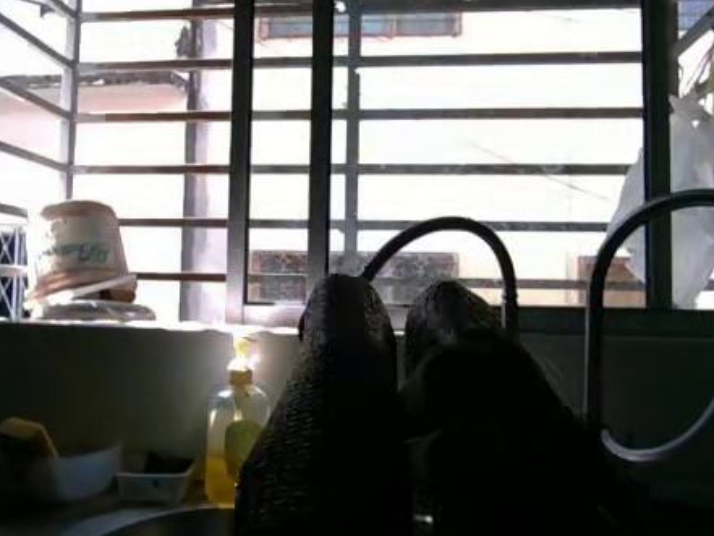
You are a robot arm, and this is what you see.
So which is further, the point at [258, 259] or the point at [51, 161]?
the point at [51, 161]
distance from camera to the point at [562, 157]?
89.3 cm
Find the distance between the point at [42, 517] and the camera.
67.8 cm
Which of these is closer to the viewer: the point at [682, 245] or the point at [68, 86]?
the point at [682, 245]
Any idea how far the point at [51, 161] is from the point at [682, 245]?
94.5 cm
Along the viewing direction, how far away is the point at [81, 91]?
114.4 cm
What's the 3D distance the point at [81, 91] to the point at [562, 157]?
82.6 cm
